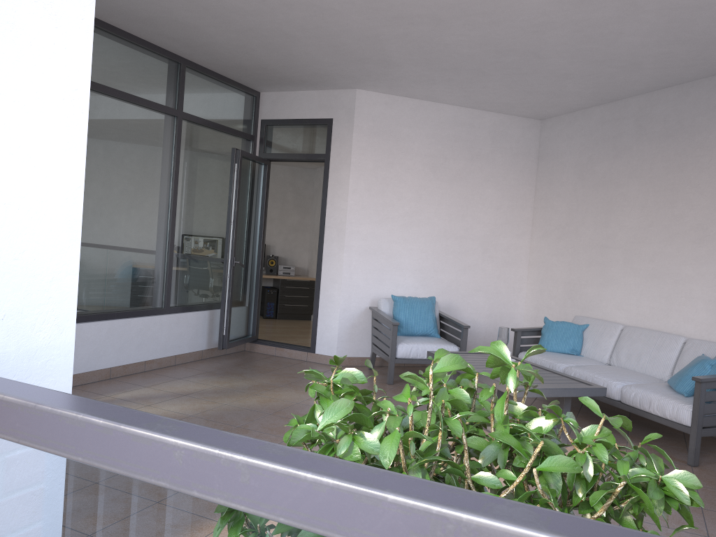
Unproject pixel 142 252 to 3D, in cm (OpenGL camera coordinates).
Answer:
(-193, 14, -554)

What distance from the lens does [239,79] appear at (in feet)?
21.0

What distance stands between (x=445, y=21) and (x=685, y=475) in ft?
13.2

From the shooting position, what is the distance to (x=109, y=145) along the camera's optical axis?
5100mm

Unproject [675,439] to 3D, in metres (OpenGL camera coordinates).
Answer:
(2.43, -1.31, -4.74)

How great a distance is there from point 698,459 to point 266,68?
480cm

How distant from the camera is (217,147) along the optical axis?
6.36 meters

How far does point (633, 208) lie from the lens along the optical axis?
5.81m

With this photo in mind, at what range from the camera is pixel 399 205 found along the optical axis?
21.9 feet

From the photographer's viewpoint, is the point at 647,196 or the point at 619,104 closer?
the point at 647,196

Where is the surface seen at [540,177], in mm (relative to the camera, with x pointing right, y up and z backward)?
(2105, 1055, -7166)

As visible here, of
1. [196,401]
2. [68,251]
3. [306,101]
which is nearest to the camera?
[68,251]

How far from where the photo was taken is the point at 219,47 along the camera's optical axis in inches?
211

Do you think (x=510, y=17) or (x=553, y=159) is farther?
(x=553, y=159)

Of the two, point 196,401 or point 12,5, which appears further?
point 196,401

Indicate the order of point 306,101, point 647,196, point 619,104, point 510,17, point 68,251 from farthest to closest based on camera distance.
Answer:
point 306,101 > point 619,104 > point 647,196 > point 510,17 > point 68,251

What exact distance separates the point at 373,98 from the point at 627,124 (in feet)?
8.26

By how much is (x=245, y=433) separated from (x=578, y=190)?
14.3 ft

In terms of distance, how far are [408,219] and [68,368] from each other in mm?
5716

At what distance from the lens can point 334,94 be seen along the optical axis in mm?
6527

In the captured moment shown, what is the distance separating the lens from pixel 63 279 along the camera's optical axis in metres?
1.12

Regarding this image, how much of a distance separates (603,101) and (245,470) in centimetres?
643

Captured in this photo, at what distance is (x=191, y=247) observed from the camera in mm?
6135
